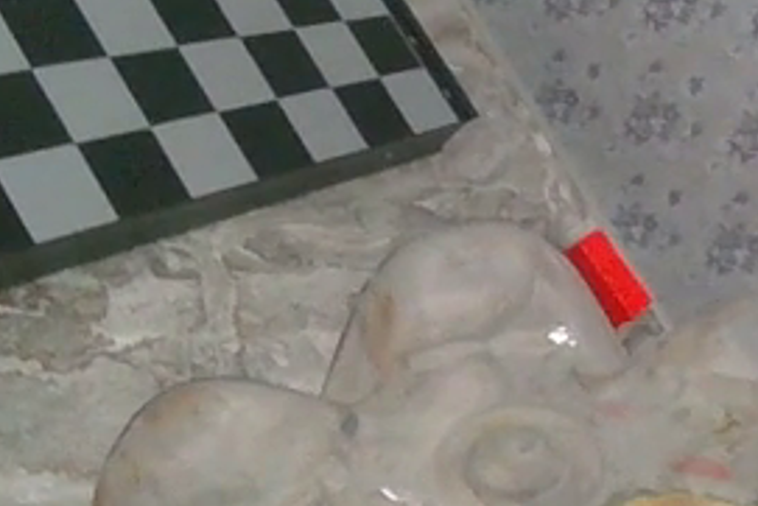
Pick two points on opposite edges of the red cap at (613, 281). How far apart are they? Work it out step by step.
Actual size ≈ 6.1 cm
Endpoints: (585, 238), (637, 318)
Apparent size = √((637 - 585)² + (318 - 238)²) = 95 px
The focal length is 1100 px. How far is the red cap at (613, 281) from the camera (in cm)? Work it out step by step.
Distance = focal length × actual size / apparent size = 1100 × 6.1 / 95 = 70.6 cm
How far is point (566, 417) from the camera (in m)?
0.08
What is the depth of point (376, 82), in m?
0.63
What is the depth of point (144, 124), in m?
0.51
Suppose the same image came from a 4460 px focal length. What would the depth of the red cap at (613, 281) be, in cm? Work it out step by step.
Distance = focal length × actual size / apparent size = 4460 × 6.1 / 95 = 286.4 cm
